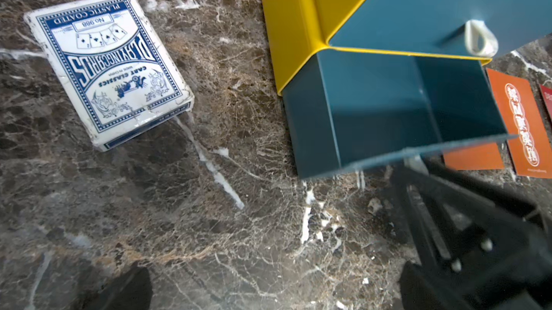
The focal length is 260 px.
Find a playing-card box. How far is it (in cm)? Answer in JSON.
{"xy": [126, 86], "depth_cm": 16.8}
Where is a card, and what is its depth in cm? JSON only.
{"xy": [532, 155], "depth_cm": 34.5}
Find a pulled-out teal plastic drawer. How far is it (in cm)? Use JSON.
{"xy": [376, 109], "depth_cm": 25.4}
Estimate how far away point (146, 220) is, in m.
0.168
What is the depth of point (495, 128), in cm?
22.4
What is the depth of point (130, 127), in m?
0.163
